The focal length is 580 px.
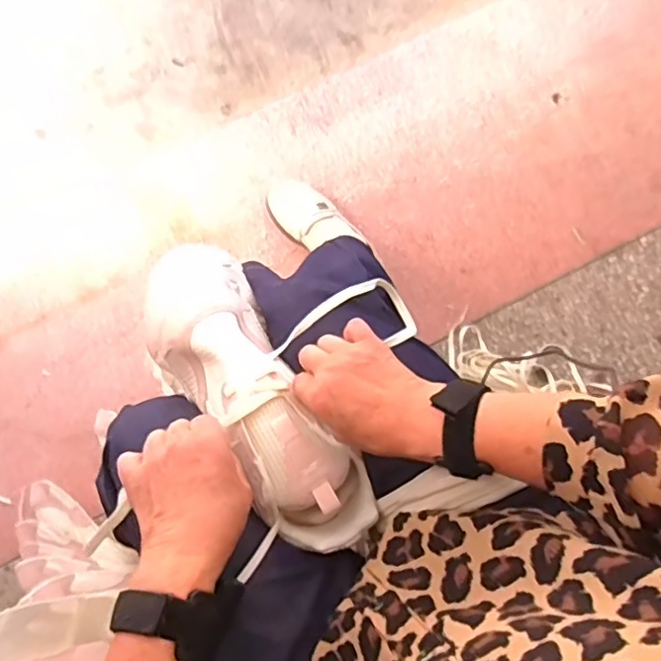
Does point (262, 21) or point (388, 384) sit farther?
point (262, 21)

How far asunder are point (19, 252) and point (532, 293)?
2.819 ft

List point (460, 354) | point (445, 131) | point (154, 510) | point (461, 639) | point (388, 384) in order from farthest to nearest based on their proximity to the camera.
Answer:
1. point (445, 131)
2. point (460, 354)
3. point (388, 384)
4. point (154, 510)
5. point (461, 639)

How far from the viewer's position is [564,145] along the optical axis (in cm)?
102.1

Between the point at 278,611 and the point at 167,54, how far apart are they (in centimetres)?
98.4

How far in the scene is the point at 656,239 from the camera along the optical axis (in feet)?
3.273

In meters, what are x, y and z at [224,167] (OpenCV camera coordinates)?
(-0.184, -0.281, 0.998)

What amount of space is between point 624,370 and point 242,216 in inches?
26.65

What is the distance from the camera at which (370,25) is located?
1.087m

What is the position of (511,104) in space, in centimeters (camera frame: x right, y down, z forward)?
(32.0, -40.1, 103.8)

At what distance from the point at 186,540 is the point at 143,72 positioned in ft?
3.176

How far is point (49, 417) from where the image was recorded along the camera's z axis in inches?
35.15

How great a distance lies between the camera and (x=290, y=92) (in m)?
1.037

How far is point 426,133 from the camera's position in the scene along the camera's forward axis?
101.9cm

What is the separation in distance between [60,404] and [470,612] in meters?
0.759

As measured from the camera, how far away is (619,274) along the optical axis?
3.230ft

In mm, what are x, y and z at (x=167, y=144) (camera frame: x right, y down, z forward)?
(-283, -322, 1003)

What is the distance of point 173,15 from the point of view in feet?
3.545

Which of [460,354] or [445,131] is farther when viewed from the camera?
[445,131]

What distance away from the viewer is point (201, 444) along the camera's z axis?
1.243 feet

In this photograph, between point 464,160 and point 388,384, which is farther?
point 464,160

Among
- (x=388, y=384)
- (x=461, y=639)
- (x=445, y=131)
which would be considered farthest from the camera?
(x=445, y=131)

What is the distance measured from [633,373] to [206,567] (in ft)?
2.734
